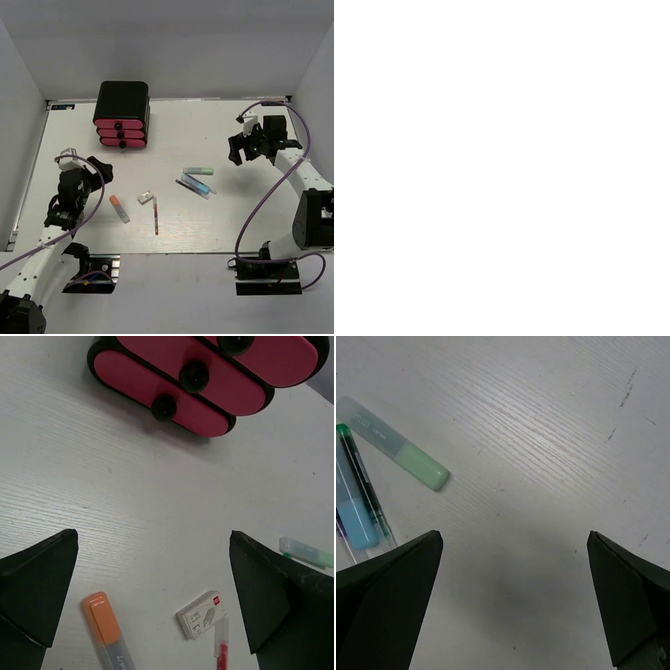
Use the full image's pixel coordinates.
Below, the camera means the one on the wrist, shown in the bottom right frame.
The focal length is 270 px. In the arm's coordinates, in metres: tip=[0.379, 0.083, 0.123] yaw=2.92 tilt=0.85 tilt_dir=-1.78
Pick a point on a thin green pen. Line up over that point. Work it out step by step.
Thin green pen: at (362, 485)
Going straight down, the gripper lands at: (520, 519)
Offset right in the picture ≈ -0.148 m
Offset up in the picture ≈ 0.031 m
Picture right, in the arm's axes = (cos(yaw), sin(yaw)) = (cos(2.92), sin(2.92)) = (-0.976, 0.220)
Picture up, in the arm's axes = (-sin(yaw), cos(yaw)) = (-0.220, -0.976)
Move = offset right · picture right + offset up · picture up = -0.148 · (-0.976, 0.220) + 0.031 · (-0.220, -0.976) = (0.138, -0.063) m
New position = tip + move = (0.379, 0.083) + (0.138, -0.063) = (0.517, 0.020) m
Length of the move = √(0.138² + (-0.063)²) = 0.152 m
Lined up to begin with (within 0.02 m)? 0.152 ≥ 0.02, so no
